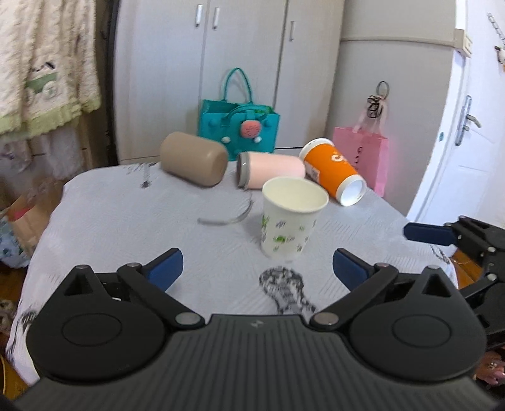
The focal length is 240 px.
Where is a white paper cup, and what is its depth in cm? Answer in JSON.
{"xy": [295, 201], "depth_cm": 24.6}
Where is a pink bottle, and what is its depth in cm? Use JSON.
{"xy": [256, 168], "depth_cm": 37.5}
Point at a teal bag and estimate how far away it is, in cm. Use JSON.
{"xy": [221, 119], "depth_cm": 77.3}
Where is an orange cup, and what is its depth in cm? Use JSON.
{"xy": [327, 166], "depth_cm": 41.4}
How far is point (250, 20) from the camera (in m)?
0.788
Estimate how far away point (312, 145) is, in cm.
45.3
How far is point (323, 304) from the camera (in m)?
0.216
